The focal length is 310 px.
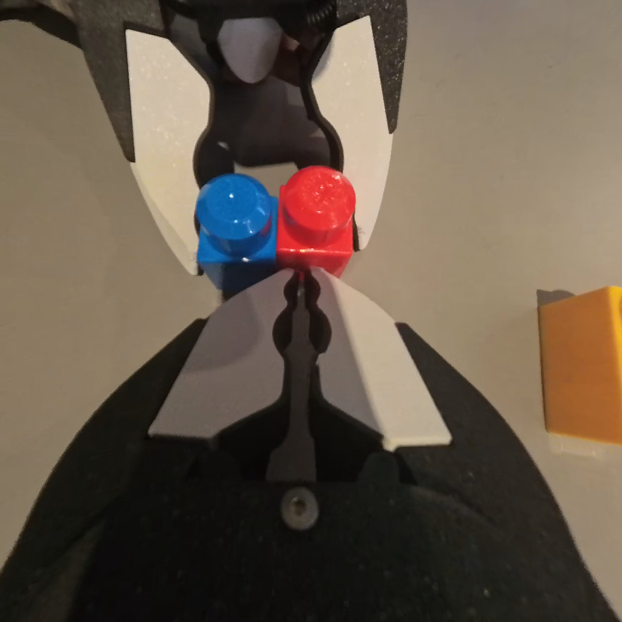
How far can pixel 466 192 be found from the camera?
0.604 ft

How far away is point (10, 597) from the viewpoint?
4.4 centimetres

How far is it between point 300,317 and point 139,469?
105 millimetres

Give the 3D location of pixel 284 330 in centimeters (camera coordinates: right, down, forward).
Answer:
(-0.9, 0.6, 10.2)

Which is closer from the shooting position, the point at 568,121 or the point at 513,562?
the point at 513,562

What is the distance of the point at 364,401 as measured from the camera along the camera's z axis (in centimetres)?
7.3

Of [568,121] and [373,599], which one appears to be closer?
[373,599]

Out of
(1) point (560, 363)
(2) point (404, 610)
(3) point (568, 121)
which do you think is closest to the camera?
(2) point (404, 610)

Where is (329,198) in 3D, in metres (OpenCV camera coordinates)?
(0.006, -0.041, 0.110)

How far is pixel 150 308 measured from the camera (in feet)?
0.494

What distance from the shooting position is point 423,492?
54 mm

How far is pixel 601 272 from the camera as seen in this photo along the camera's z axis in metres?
0.180

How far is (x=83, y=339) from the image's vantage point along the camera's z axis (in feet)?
0.472

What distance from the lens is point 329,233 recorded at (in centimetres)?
11.2

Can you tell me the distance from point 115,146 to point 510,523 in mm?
225

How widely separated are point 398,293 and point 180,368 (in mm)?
120

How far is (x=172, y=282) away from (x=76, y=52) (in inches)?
6.62

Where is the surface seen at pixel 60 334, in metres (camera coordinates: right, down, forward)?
(-0.119, 0.011, 0.143)

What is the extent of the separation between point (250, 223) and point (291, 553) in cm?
9.0

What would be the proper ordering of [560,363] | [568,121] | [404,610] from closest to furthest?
1. [404,610]
2. [560,363]
3. [568,121]

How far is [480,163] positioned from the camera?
190 mm

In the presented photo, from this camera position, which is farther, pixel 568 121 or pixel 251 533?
pixel 568 121

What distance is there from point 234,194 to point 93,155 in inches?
4.84
